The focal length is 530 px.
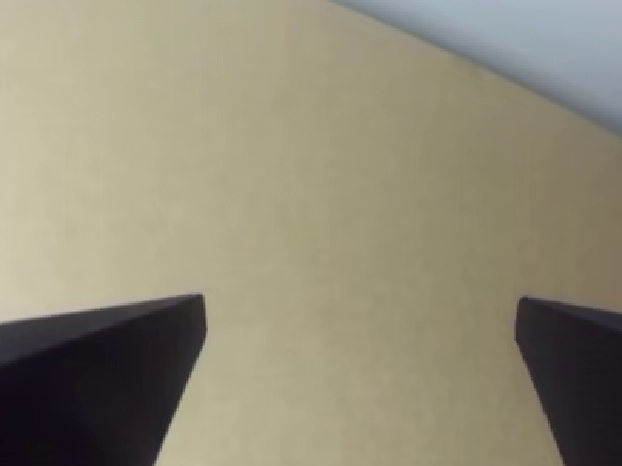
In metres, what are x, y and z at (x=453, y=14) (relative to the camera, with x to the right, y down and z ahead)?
(0.184, -0.284, 0.632)

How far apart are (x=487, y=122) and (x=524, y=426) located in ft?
1.033

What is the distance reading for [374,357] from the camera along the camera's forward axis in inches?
14.48

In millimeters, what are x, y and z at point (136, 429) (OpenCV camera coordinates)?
(-30, 34, 83)

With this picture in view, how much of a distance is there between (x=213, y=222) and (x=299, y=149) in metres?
0.098

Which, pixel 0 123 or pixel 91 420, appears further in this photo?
pixel 0 123

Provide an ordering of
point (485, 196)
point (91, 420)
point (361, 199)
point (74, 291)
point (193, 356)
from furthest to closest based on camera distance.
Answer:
point (485, 196) > point (361, 199) > point (74, 291) > point (193, 356) > point (91, 420)

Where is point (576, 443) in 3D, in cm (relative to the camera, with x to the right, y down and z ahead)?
(4.6, 3.9, 8.1)

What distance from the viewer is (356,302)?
0.380 metres

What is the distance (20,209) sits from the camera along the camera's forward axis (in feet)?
0.977

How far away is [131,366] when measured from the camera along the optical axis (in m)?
0.081

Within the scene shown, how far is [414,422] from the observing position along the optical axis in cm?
36.0

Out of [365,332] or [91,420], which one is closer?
[91,420]

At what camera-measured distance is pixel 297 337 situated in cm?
34.9

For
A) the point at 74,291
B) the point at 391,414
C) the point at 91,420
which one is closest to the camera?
the point at 91,420

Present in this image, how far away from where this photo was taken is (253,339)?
0.336 metres

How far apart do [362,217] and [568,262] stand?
25.1 cm

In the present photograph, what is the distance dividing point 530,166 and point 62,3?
1.596ft

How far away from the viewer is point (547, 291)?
47.5 centimetres

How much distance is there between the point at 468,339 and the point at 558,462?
147 mm

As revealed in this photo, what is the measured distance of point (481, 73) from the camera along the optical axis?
571 mm

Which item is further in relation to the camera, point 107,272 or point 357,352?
point 357,352
